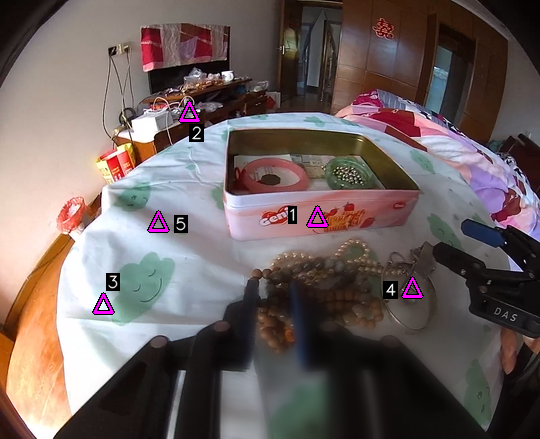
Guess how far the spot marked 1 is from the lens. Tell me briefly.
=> The camera is 0.171 m from the spot marked 1.
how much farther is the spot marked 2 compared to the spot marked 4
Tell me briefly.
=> The gap is 0.938 m.
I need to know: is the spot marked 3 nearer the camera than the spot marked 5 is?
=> Yep
